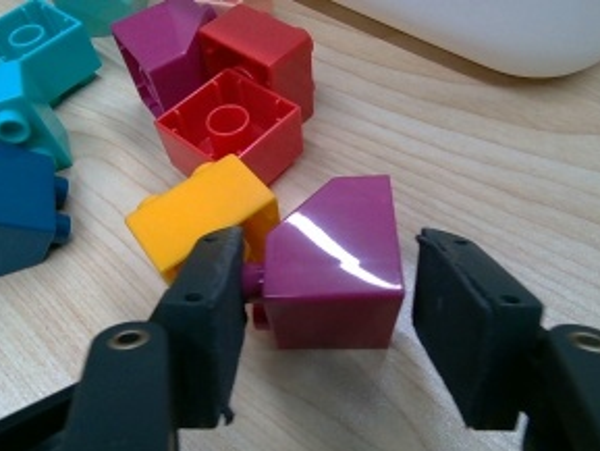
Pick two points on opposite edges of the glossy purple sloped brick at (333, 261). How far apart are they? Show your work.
True span ≈ 2.6 cm
Opposite edges: (264, 261), (401, 261)
Span in the image = 401 - 264 = 137 px
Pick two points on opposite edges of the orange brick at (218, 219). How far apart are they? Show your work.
True span ≈ 2.8 cm
Opposite edges: (151, 261), (270, 189)
Span in the image = √((270 - 151)² + (261 - 189)²) = 139 px
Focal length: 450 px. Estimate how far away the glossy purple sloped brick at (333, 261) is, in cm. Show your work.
Distance from the camera = focal length × true span / span in the image = 450 × 2.6 / 137 = 8.5 cm
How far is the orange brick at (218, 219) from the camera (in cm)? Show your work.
Distance from the camera = focal length × true span / span in the image = 450 × 2.8 / 139 = 9.1 cm
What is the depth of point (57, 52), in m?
0.163
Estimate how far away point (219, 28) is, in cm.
14.2
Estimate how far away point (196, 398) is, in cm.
7.4
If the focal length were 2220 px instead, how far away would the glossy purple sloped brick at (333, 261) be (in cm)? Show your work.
Distance from the camera = focal length × true span / span in the image = 2220 × 2.6 / 137 = 42.1 cm
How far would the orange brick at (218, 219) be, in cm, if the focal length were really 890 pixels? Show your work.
Distance from the camera = focal length × true span / span in the image = 890 × 2.8 / 139 = 17.9 cm
